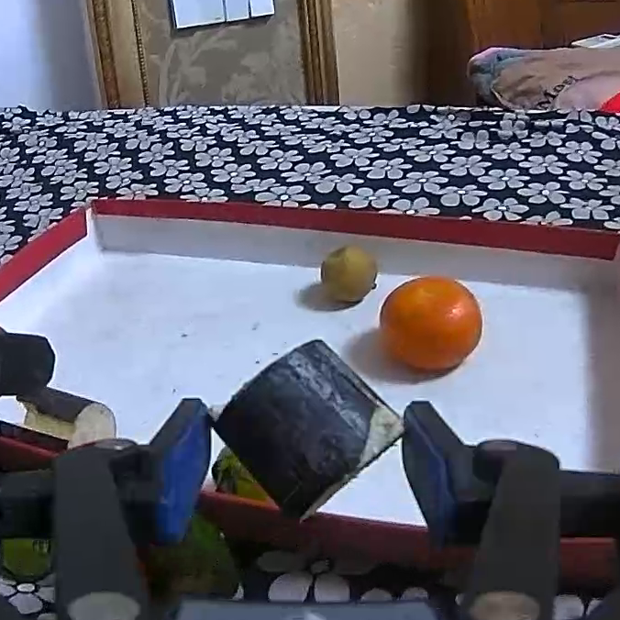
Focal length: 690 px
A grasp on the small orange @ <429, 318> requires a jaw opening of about 45mm.
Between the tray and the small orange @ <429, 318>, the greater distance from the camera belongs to the tray.
